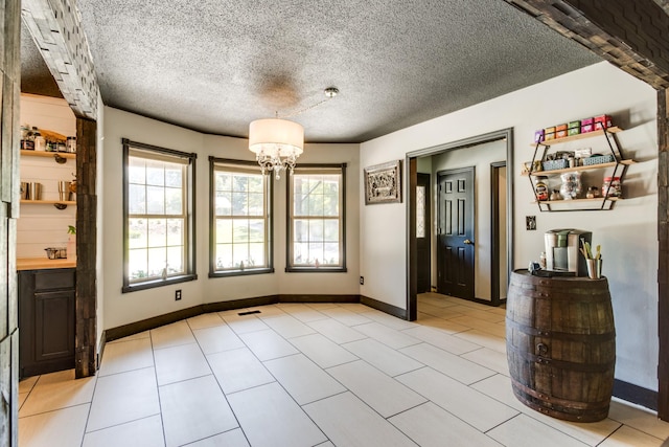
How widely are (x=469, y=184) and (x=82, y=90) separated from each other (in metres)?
5.02

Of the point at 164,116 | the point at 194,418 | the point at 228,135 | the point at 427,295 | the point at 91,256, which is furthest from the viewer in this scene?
the point at 427,295

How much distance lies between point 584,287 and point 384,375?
1.57 m

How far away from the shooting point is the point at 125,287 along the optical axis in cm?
360

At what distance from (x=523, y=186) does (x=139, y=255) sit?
414 centimetres

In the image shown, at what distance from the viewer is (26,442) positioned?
6.17 feet

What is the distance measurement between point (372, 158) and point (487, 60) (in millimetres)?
2460

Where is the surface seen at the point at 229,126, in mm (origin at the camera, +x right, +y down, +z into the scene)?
(-1341, -1241, 4203)

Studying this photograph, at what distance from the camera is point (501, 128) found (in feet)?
10.4

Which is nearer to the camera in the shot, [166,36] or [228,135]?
[166,36]

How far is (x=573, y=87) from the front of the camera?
263 cm

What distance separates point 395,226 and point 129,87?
10.9 feet

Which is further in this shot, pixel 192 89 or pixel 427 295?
pixel 427 295

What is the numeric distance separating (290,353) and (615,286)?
270 centimetres

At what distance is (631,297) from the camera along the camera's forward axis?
7.66 ft

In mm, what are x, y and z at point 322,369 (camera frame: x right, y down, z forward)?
(-103, 1244, 2818)

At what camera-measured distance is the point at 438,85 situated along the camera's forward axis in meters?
2.93

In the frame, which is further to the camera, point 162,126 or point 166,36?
point 162,126

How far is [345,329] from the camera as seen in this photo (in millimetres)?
3850

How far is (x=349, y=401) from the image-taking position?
7.59 feet

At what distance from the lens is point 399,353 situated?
3.16 m

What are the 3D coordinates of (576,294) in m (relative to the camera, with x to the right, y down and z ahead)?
(1.52, 0.45, 2.07)

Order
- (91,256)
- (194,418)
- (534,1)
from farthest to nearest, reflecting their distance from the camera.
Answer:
(91,256)
(194,418)
(534,1)
